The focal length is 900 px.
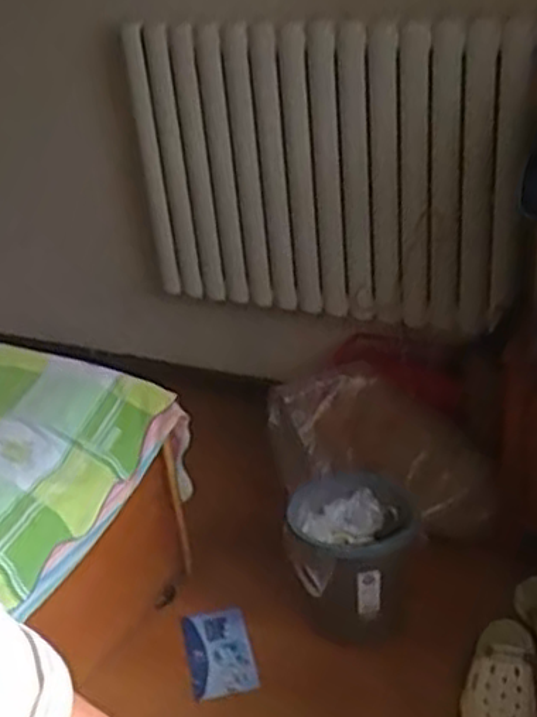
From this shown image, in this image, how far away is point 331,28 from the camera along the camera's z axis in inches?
68.40

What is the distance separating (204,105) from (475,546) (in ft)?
3.657

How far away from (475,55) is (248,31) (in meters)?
0.495

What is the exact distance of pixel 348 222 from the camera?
1978 millimetres

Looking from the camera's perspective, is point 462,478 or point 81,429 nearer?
point 81,429

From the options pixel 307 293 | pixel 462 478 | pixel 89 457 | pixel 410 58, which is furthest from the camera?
pixel 307 293

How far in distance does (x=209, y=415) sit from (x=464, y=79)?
0.866 meters

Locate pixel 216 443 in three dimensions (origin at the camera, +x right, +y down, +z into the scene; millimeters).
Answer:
(-113, 187, 1961)

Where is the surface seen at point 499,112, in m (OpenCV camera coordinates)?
(0.396, -0.418, 1.576)

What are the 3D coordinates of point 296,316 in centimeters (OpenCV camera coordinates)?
(6.9, -10.2, 223.1)

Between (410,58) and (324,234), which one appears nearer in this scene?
(410,58)

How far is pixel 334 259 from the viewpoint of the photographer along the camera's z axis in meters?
2.052

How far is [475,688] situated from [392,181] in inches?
40.35

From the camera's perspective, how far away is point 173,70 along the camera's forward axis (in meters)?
1.999

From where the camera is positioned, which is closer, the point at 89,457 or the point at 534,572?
the point at 89,457

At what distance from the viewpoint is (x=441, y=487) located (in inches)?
76.07

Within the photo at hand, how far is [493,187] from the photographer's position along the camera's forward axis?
168.7cm

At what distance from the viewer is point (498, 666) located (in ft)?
4.774

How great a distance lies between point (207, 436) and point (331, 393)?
0.297 metres

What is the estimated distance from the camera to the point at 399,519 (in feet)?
5.397

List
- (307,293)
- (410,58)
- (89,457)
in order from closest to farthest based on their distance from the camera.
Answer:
(89,457) < (410,58) < (307,293)

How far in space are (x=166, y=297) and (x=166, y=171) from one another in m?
0.322

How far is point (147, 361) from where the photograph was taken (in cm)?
231.9
